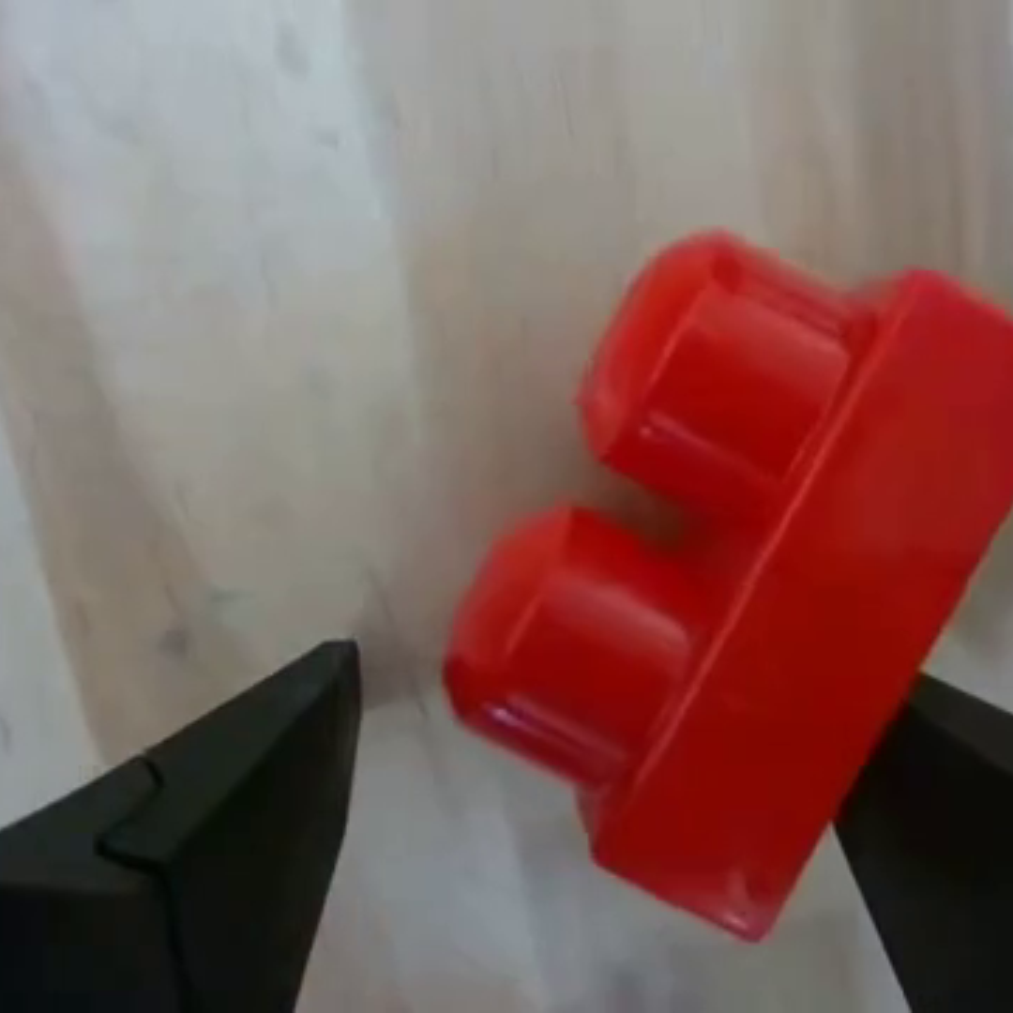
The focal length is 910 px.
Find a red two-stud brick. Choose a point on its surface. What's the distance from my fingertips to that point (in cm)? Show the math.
Where the fingertips would meet: pixel (590, 674), depth ≈ 11.0 cm
Red two-stud brick: pixel (780, 589), depth ≈ 7.9 cm
Ahead = object depth − fingertip depth = 7.9 − 11.0 = -3.1 cm
Right of the fingertips ≈ 1.4 cm
Down from the fingertips ≈ -1.3 cm
Total distance = √(ahead² + right² + down²) = √((-3.1)² + 1.4² + (-1.3)²) = 3.6 cm
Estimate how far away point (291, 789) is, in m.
0.081
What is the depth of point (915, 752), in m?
0.081
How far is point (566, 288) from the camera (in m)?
0.110
